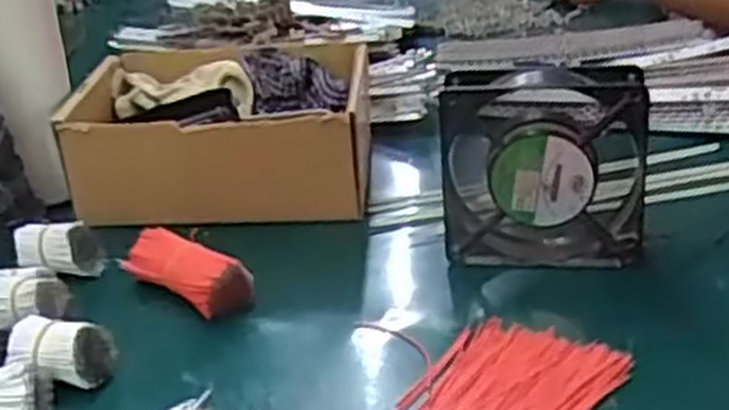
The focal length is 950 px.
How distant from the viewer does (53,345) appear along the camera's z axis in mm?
494

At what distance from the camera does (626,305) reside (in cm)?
56.7

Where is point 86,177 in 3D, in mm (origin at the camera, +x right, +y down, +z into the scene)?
(-196, -19, 658)

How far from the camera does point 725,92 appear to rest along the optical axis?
78.6 centimetres

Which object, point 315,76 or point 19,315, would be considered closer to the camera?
point 19,315

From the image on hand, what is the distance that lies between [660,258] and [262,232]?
26.6 centimetres

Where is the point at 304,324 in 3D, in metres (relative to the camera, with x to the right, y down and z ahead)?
(-0.036, 0.070, 0.555)

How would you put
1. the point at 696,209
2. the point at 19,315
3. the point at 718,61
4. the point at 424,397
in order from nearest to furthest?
the point at 424,397, the point at 19,315, the point at 696,209, the point at 718,61

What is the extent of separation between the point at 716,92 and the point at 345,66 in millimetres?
329

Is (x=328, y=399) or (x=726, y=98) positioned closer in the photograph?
(x=328, y=399)

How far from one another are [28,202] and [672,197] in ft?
1.497

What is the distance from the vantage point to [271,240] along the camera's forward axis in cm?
66.7

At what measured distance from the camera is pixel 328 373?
1.669ft

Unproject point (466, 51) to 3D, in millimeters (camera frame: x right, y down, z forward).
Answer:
(107, -163, 1006)

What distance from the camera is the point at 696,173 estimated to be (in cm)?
70.7

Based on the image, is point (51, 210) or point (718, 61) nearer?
point (51, 210)

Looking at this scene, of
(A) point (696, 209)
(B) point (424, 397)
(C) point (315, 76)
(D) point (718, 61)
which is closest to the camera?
(B) point (424, 397)

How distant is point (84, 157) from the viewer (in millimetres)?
646

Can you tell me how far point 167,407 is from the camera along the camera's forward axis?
18.87 inches

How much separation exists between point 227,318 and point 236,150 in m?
0.128

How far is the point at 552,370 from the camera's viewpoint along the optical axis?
0.492 m

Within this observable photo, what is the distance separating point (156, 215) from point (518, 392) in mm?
316

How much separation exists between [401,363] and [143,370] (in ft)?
0.468
